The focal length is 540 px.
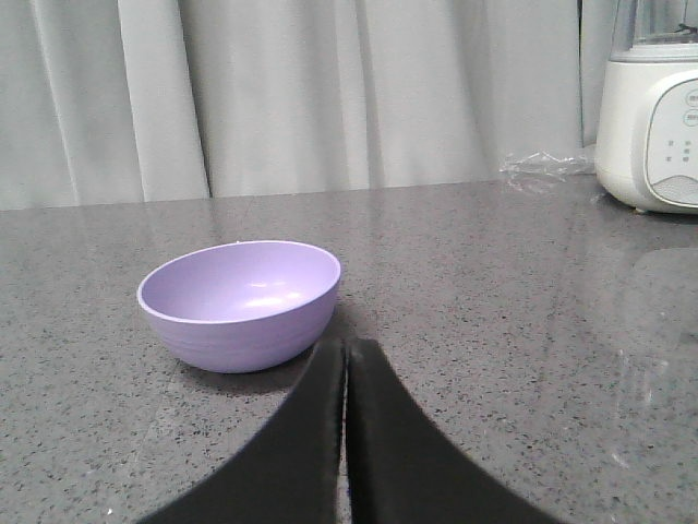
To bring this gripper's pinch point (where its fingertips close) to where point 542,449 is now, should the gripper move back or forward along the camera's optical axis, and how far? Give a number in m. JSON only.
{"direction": "forward", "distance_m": 0.159}

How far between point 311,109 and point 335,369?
708 mm

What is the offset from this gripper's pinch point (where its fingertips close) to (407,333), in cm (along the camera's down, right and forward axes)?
(3.4, 4.4, 27.5)

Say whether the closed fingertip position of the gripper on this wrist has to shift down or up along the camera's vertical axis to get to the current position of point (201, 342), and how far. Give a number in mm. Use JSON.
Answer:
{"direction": "down", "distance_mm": 25}

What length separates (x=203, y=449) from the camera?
29.2 cm

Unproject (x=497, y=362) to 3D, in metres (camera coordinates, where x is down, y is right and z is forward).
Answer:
(0.076, 0.098, 0.354)

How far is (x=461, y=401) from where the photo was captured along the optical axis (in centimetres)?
31.9

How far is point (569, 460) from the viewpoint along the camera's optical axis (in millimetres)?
271

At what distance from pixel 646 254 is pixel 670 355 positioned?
183mm

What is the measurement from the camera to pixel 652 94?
549mm

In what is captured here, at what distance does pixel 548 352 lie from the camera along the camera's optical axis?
1.191 ft

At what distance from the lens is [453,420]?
303mm

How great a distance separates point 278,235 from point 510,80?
42.3cm

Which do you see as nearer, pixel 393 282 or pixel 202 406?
pixel 202 406

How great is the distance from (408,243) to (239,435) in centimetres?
31.8

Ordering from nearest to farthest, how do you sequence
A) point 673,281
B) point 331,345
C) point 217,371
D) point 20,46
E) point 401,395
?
point 401,395
point 331,345
point 217,371
point 673,281
point 20,46

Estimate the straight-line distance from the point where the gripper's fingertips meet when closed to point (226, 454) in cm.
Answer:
19.5

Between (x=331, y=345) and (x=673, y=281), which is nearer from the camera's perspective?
(x=331, y=345)

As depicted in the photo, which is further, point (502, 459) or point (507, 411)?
point (507, 411)

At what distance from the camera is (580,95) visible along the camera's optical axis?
0.78m

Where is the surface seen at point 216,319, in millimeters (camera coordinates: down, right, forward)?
(54, -96, 401)

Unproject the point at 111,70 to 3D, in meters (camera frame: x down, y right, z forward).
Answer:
(-0.239, -0.320, 0.744)

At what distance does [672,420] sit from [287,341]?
21.6cm

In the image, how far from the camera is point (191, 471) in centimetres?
27.7

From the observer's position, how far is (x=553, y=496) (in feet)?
0.82

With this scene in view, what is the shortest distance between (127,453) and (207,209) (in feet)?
1.59

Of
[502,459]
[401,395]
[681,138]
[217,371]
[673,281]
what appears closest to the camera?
[401,395]
